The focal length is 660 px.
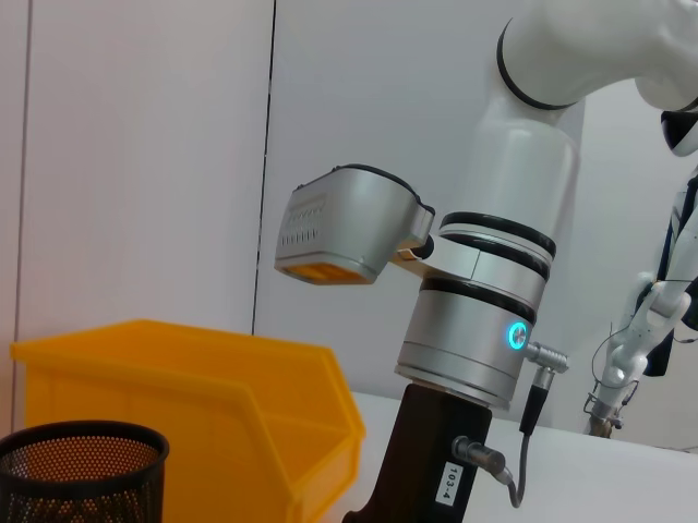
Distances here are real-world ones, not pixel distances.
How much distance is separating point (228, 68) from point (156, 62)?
0.139 m

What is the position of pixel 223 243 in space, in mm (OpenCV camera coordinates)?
(-145, -26, 812)

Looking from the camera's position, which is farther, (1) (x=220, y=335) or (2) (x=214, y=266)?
(2) (x=214, y=266)

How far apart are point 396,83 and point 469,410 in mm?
566

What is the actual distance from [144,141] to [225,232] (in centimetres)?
18.8

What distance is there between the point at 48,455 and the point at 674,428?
237.5 cm

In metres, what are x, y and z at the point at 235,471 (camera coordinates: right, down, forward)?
(-0.063, 0.123, 0.397)

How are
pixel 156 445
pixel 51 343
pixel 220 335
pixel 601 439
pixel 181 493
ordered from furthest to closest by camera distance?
pixel 601 439, pixel 220 335, pixel 51 343, pixel 181 493, pixel 156 445

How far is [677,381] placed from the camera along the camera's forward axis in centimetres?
227.2

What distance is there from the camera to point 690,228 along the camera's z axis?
1.671 metres

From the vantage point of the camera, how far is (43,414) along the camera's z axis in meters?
0.449

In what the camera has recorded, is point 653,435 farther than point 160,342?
Yes

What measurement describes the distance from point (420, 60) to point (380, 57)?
5.2 centimetres

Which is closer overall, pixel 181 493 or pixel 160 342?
pixel 181 493

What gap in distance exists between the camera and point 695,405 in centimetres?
226.3

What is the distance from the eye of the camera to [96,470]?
0.355 metres

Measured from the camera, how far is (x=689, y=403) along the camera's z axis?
7.437 feet

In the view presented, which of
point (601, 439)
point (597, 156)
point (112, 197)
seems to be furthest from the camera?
point (597, 156)

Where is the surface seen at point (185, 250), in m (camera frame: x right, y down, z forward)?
(-0.173, -0.016, 0.739)

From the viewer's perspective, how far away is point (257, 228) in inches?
35.23

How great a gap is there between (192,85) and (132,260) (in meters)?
0.206

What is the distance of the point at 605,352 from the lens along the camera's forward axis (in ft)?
6.119

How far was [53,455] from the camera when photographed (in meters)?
0.348
